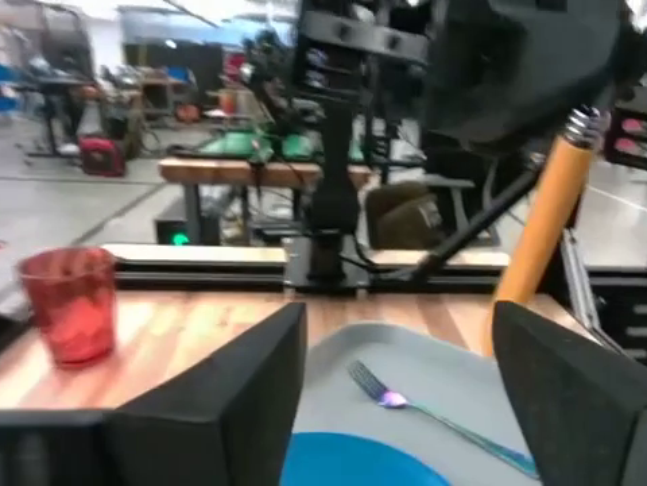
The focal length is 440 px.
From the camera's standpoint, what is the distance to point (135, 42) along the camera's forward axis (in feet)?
17.801

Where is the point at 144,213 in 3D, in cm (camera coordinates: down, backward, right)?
(-24.2, -380.4, -148.1)

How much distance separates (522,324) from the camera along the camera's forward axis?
87mm

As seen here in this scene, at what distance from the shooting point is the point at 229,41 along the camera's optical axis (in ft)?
17.780

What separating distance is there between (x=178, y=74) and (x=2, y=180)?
2214 mm

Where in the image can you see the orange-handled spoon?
[545,222]

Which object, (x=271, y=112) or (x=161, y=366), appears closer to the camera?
(x=161, y=366)

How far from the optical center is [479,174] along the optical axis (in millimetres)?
1986

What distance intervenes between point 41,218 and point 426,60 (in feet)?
13.604

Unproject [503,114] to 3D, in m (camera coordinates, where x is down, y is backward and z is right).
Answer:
(-0.046, -0.150, 0.064)

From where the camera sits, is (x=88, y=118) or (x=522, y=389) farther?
(x=88, y=118)

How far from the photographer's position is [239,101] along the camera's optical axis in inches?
82.10

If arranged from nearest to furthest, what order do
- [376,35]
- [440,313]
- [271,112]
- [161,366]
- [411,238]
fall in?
[376,35] < [161,366] < [440,313] < [271,112] < [411,238]

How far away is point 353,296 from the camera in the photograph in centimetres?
68.0

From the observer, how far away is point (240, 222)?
9.474ft

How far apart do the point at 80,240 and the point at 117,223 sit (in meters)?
0.393

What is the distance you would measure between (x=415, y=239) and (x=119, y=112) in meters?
4.706

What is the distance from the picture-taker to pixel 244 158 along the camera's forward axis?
5.826 ft
